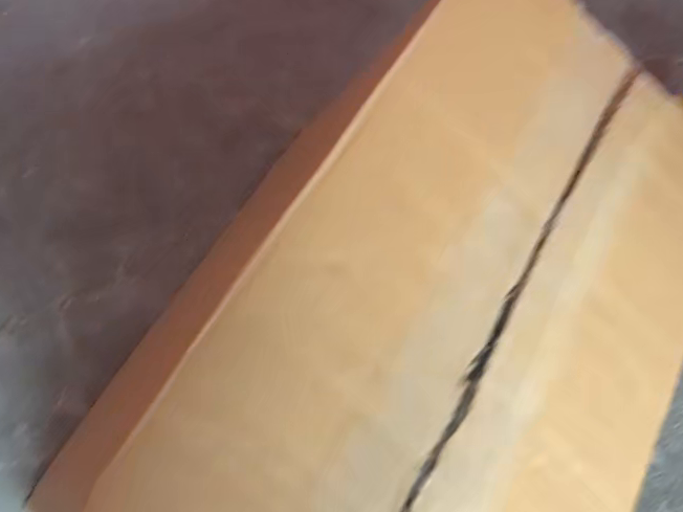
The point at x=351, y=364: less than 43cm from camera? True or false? true
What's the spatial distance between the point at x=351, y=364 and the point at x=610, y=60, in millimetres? 153mm
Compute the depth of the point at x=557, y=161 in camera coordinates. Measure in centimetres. 23.9cm
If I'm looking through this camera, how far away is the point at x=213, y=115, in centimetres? 37.2cm
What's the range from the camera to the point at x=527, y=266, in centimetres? 22.3cm
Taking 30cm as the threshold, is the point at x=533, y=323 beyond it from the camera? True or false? false
